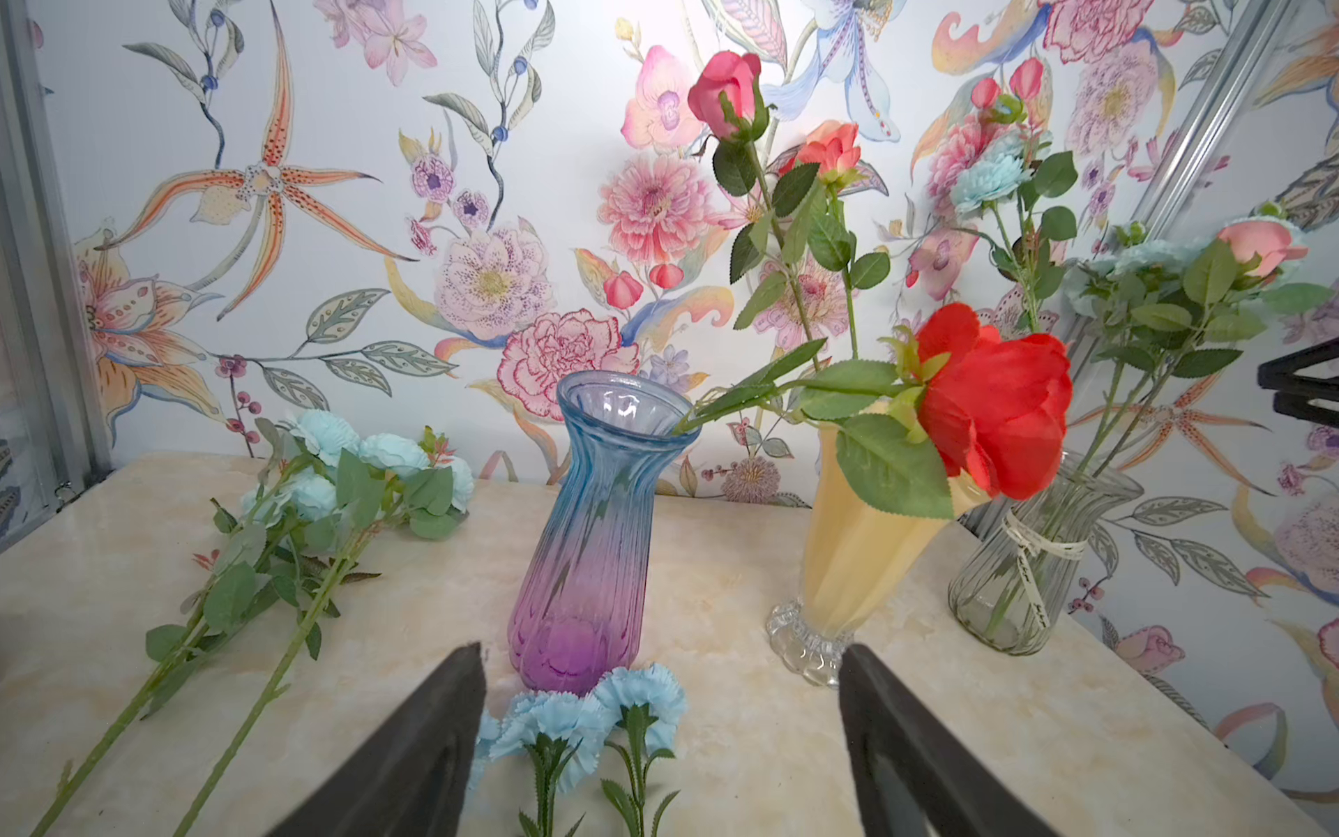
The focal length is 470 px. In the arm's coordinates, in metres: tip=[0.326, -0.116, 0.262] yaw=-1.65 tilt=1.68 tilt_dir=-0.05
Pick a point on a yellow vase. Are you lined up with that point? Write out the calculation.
Yellow vase: at (862, 547)
Going straight down, the gripper lands: below the image
Error right in the image ≈ 0.193 m
Error up in the image ≈ 0.247 m
Image right, in the arm's axes = (cos(yaw), sin(yaw)) = (cos(-1.65), sin(-1.65)) = (-0.079, -0.997)
Image up, in the arm's axes = (-sin(yaw), cos(yaw)) = (0.997, -0.079)
Move = error right × image right + error up × image up = 0.193 × (-0.079, -0.997) + 0.247 × (0.997, -0.079) = (0.231, -0.212) m
Target = tip + move = (0.326, -0.116) + (0.231, -0.212) = (0.557, -0.328) m
Length of the move = √(0.231² + (-0.212)²) = 0.314 m
Lined up (within 0.02 m)? 0.314 ≥ 0.02, so no
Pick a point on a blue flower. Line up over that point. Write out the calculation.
Blue flower: at (648, 687)
Going straight down, the gripper lands: below the image
Error right in the image ≈ 0.041 m
Error up in the image ≈ 0.168 m
Image right, in the arm's axes = (cos(yaw), sin(yaw)) = (cos(-1.65), sin(-1.65)) = (-0.079, -0.997)
Image up, in the arm's axes = (-sin(yaw), cos(yaw)) = (0.997, -0.079)
Move = error right × image right + error up × image up = 0.041 × (-0.079, -0.997) + 0.168 × (0.997, -0.079) = (0.164, -0.054) m
Target = tip + move = (0.326, -0.116) + (0.164, -0.054) = (0.490, -0.170) m
Length of the move = √(0.164² + (-0.054)²) = 0.173 m
Already lined up (within 0.02 m)? 0.173 ≥ 0.02, so no
